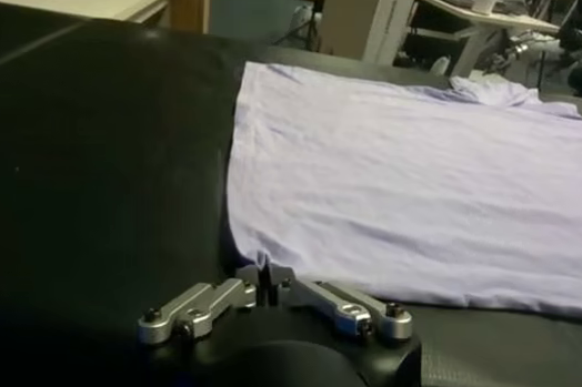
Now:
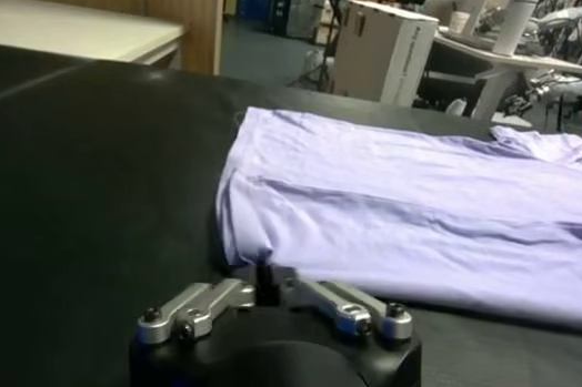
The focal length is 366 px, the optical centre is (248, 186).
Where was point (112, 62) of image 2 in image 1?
[109, 21]
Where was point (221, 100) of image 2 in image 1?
[214, 58]
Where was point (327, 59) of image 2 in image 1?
[315, 14]
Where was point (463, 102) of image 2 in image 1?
[447, 60]
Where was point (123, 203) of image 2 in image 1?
[140, 142]
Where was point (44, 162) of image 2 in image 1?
[70, 110]
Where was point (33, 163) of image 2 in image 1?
[61, 111]
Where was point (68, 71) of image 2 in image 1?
[70, 30]
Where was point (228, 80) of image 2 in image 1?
[217, 38]
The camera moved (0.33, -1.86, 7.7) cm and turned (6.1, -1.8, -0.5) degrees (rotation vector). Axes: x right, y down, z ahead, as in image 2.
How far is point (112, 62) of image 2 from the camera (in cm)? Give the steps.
Match in image 1: (109, 21)
Lens distortion: small
Corrected for the turn = (109, 21) rotated by (-6.1, 1.8, 0.5) degrees = (129, 66)
Disparity in x = 129 − 112 = 17 px
Pixels from centre = 129 − 248 = -119 px
Depth = (focal length × move right − pixels from centre × move ahead) / disparity = (366 × 0.33 − (-119) × 7.7) / 17 = (120.78 − (-916.3)) / 17 = 1037.08 / 17 = 61.0 cm
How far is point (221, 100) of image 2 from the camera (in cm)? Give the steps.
Match in image 1: (214, 58)
Lens distortion: small
Corrected for the turn = (214, 58) rotated by (-6.1, 1.8, 0.5) degrees = (227, 100)
Disparity in x = 227 − 221 = 6 px, too small to triangulate
Depth by eye ≈ 51.0 cm
